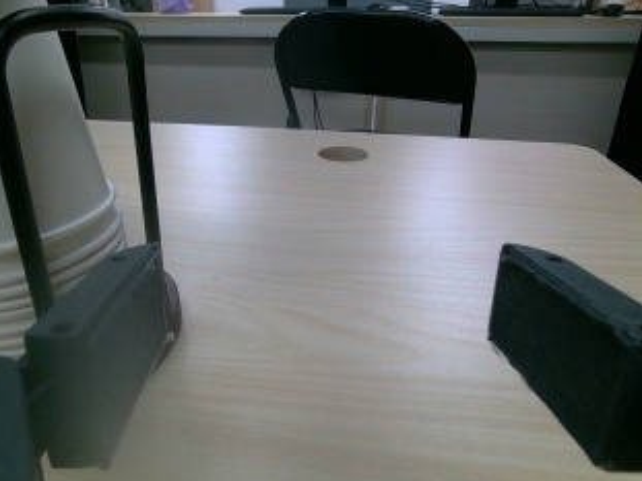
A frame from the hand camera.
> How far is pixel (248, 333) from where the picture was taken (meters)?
I'd say 0.20 m.
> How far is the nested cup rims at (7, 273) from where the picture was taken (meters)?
I'd say 0.14 m.
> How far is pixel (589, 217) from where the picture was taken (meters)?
I'd say 0.33 m.
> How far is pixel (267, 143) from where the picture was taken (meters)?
I'd say 0.47 m.
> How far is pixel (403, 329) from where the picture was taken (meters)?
I'd say 0.21 m.
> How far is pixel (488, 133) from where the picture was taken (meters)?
I'd say 1.51 m.
